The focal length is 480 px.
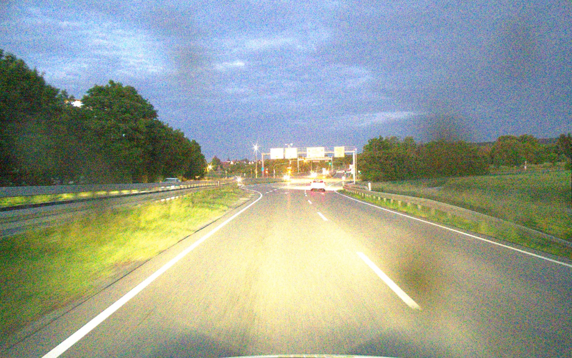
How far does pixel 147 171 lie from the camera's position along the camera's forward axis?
71316 mm

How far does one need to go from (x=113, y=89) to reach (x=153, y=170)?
644 inches

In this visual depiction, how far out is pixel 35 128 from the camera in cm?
4584

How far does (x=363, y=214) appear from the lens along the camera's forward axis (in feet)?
64.4

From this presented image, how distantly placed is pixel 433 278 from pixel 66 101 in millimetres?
62231

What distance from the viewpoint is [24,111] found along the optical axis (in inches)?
1855

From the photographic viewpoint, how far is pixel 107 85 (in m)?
57.5

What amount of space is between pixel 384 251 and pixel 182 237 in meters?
5.21

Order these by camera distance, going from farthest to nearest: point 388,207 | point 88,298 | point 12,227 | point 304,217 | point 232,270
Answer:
point 388,207, point 304,217, point 12,227, point 232,270, point 88,298

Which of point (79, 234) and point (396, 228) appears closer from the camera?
point (79, 234)

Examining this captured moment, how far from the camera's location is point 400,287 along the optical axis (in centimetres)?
669

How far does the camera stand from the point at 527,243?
11.4 meters

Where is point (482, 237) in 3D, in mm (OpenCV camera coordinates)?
(4867, 1491, 12220)

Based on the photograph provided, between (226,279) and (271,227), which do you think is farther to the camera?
(271,227)

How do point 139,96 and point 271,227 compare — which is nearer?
point 271,227

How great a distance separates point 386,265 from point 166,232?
6653 millimetres

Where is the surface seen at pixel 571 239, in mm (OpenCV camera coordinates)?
(6544, 1399, 11191)

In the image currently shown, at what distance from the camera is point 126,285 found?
22.4 feet

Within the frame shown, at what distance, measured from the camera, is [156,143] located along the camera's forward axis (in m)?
66.1

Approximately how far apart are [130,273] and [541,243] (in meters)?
8.95

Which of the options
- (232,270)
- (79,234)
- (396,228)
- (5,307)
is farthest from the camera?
(396,228)

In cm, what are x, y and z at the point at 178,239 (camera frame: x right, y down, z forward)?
(-276, 148, 1191)

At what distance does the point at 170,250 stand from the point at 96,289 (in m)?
3.48
